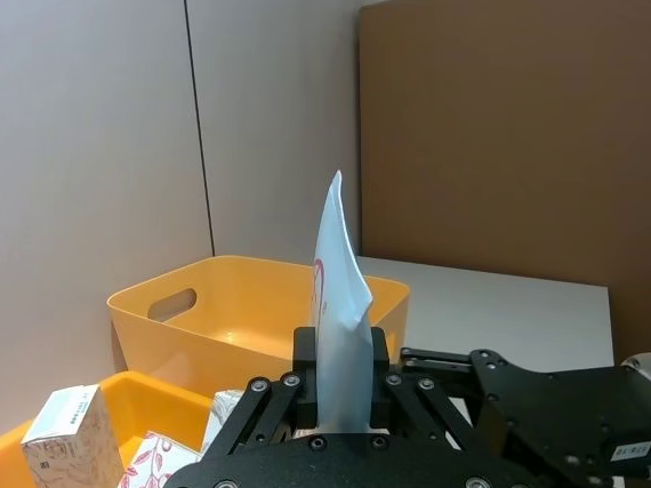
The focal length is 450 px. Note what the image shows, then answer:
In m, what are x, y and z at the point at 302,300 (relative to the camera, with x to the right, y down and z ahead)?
(-0.031, 0.074, 0.589)

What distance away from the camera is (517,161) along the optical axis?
79.6cm

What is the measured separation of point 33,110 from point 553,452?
1.545ft

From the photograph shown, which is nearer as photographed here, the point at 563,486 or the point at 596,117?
the point at 563,486

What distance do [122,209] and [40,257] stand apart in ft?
0.333

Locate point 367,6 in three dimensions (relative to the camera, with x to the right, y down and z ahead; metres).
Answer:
(0.081, -0.460, 0.880)

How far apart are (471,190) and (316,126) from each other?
0.314 meters

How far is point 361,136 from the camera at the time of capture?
963 mm

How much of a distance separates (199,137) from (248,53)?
6.26 inches

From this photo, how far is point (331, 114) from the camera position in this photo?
874 millimetres

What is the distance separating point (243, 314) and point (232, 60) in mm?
355

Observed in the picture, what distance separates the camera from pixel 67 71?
0.429 meters

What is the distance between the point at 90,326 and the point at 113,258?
76 millimetres

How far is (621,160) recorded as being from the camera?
71.0cm

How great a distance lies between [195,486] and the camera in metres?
0.113

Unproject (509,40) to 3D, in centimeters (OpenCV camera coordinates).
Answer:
(30.8, -33.9, 75.6)

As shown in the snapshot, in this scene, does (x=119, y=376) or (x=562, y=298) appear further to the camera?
(x=562, y=298)

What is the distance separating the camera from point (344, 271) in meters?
0.154

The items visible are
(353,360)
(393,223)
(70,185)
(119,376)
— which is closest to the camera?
(353,360)

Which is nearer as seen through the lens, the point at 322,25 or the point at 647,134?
the point at 647,134

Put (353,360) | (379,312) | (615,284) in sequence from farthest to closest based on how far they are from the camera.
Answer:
(615,284)
(379,312)
(353,360)

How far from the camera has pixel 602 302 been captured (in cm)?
72.1

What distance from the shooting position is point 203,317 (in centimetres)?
61.2
